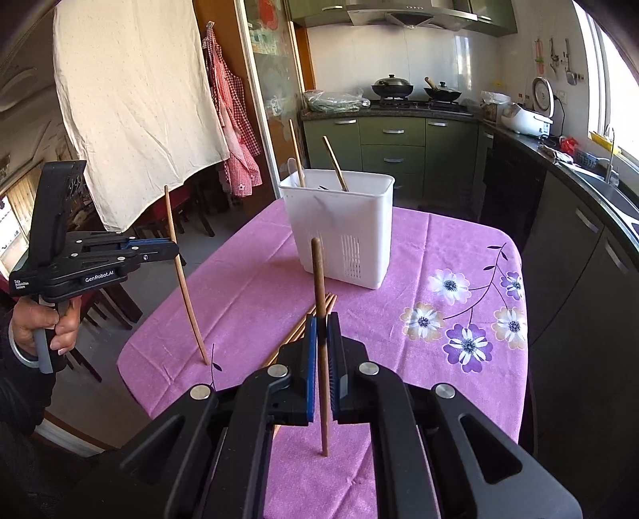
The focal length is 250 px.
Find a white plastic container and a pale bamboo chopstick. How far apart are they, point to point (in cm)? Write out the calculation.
White plastic container: at (354, 222), depth ≈ 29.2 cm
Pale bamboo chopstick: at (200, 345), depth ≈ 29.1 cm
Offset across the image ≈ 25.6 cm
Depth offset = 29.2 - 29.1 = 0.1 cm
Distance = √(offset across the image² + depth offset²) = √(25.6² + 0.1²) = 25.6 cm
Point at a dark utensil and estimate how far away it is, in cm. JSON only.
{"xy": [389, 87], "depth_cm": 138.0}
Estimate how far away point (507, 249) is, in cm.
37.6
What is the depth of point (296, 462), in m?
0.194
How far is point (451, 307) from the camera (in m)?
0.312
